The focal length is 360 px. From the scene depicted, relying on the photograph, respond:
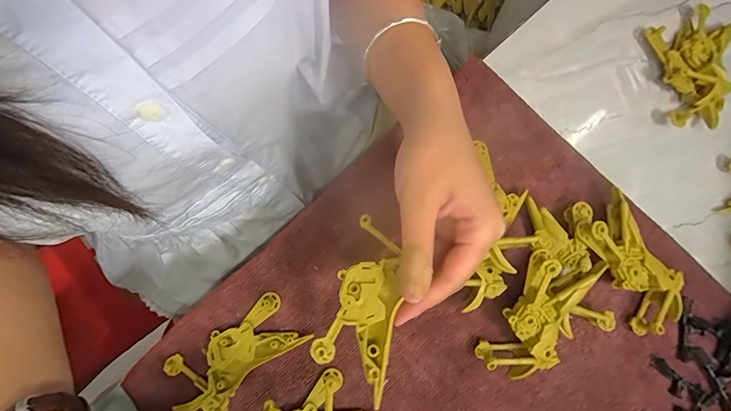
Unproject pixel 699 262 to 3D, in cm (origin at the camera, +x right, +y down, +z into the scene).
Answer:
(26.9, 4.6, 29.2)

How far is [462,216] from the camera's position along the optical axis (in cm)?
20.3

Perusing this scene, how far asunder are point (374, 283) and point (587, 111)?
0.250m

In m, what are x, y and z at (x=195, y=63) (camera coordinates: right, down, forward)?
(-0.086, -0.072, 0.184)

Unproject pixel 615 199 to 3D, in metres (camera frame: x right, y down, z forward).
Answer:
(0.195, -0.005, 0.284)

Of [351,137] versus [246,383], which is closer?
[246,383]

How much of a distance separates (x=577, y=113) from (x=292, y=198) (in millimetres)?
279

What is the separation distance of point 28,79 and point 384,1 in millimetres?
209

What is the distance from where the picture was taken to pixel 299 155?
0.373m

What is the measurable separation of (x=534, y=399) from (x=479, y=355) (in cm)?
5.3

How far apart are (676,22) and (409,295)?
14.54 inches

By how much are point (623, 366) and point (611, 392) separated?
22 mm

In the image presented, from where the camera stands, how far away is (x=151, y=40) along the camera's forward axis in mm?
166

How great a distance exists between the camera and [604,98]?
12.68 inches

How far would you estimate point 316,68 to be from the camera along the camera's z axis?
0.265 metres

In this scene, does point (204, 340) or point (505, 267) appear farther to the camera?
point (204, 340)

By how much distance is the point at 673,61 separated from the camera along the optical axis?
31.3cm

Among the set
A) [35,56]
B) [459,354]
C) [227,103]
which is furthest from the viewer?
[459,354]

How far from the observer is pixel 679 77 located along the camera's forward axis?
1.020 feet

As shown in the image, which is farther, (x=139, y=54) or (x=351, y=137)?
(x=351, y=137)

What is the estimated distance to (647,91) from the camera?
327 mm

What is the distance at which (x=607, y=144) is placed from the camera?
1.038 ft

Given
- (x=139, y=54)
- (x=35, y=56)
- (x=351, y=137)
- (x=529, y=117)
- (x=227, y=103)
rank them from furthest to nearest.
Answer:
(x=351, y=137)
(x=529, y=117)
(x=227, y=103)
(x=139, y=54)
(x=35, y=56)
